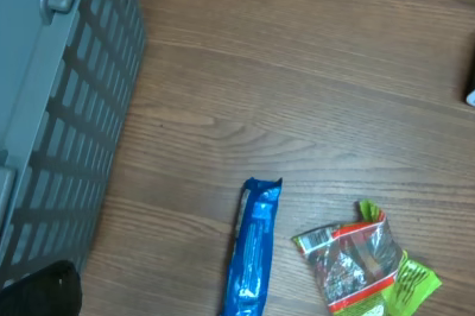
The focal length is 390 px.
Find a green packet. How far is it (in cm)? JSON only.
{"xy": [378, 284], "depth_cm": 43.6}
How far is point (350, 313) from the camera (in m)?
0.44
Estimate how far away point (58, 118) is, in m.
0.26
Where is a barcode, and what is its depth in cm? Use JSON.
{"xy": [315, 239], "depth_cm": 45.7}
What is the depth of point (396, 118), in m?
0.52
